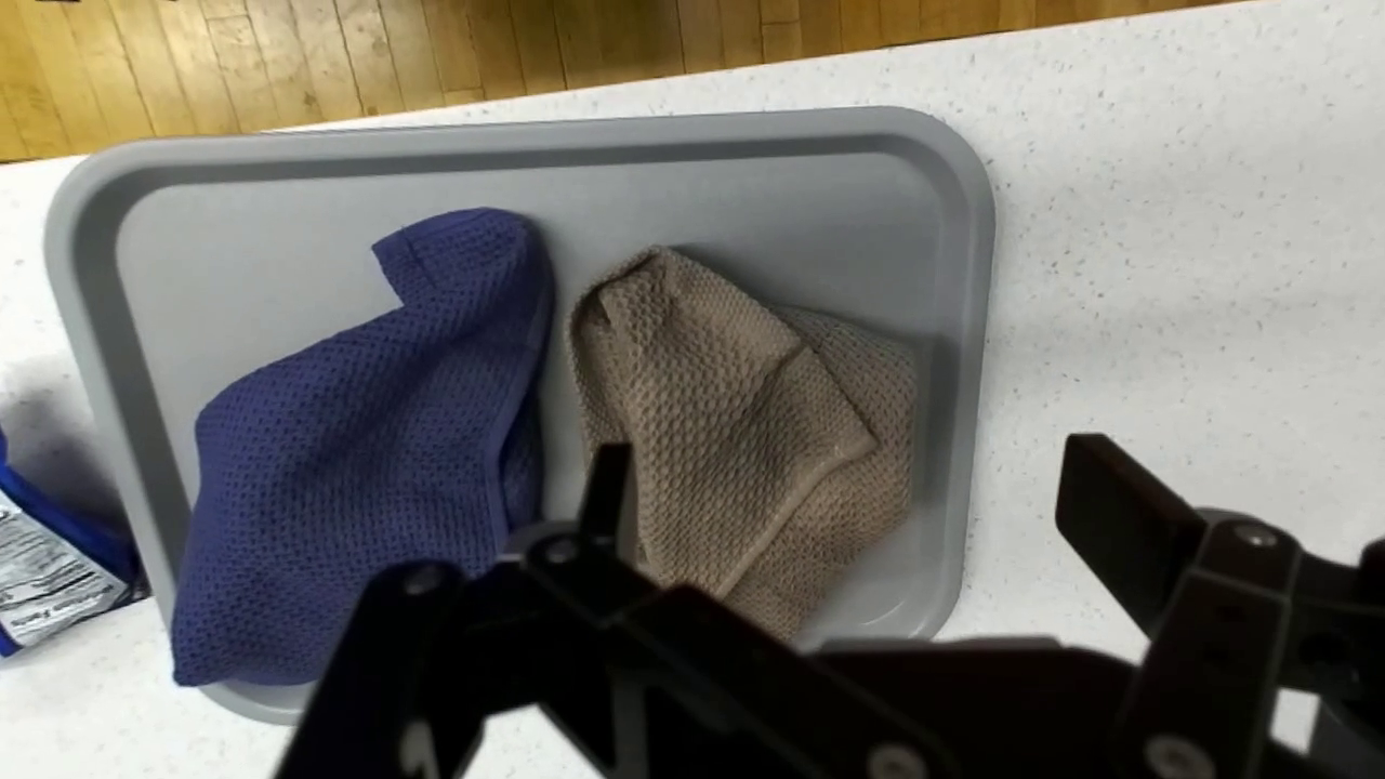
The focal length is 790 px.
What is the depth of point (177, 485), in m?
0.386
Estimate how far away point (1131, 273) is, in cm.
39.8
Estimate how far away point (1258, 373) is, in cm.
42.6
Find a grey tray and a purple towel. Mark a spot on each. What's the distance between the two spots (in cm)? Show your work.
Grey tray: at (213, 268), depth ≈ 35.5 cm
Purple towel: at (372, 450), depth ≈ 35.5 cm
Offset across the image ≈ 10.8 cm
Depth offset = 35.5 - 35.5 = 0.0 cm
Distance = √(offset across the image² + depth offset²) = √(10.8² + 0.0²) = 10.8 cm
